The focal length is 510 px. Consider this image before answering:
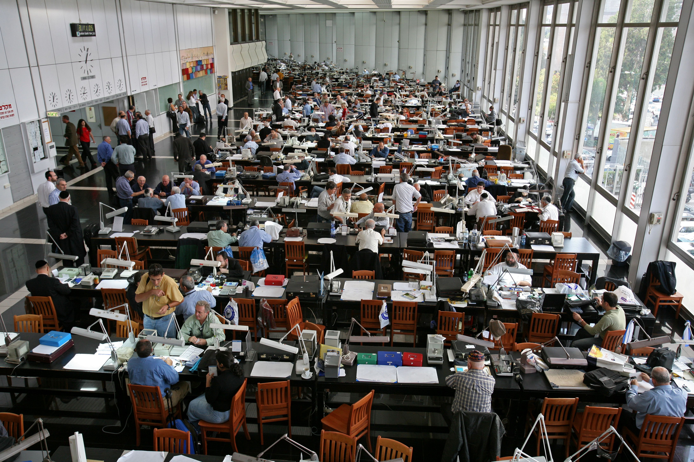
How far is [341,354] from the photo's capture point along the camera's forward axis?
5.55 m

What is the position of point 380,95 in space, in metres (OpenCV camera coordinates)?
(1.53, -6.27, 23.58)

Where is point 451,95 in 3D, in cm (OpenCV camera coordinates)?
(564, -737, 2767)

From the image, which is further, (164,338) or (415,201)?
(415,201)

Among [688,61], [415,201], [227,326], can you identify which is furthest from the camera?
[415,201]

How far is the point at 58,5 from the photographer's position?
1337 cm

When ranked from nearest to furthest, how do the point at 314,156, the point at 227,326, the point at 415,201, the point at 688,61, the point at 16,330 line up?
the point at 227,326 < the point at 16,330 < the point at 688,61 < the point at 415,201 < the point at 314,156

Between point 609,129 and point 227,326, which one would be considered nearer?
point 227,326

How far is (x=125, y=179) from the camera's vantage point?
33.7 feet

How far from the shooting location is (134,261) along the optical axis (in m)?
7.48

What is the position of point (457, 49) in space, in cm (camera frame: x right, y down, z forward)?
(702, -1149, 3234)

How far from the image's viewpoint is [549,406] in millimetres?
5062

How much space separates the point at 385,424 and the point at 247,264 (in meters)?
3.38

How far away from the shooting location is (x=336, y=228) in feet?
29.5

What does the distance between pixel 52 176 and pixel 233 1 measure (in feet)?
37.2

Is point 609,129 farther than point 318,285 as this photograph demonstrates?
Yes

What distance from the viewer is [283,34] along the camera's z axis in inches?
1689

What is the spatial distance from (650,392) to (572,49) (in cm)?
1023

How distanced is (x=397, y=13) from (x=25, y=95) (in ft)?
90.3

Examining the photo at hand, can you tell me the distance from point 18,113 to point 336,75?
24356 mm

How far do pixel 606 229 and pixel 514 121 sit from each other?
10154mm

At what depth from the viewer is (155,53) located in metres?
19.3

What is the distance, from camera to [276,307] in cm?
690
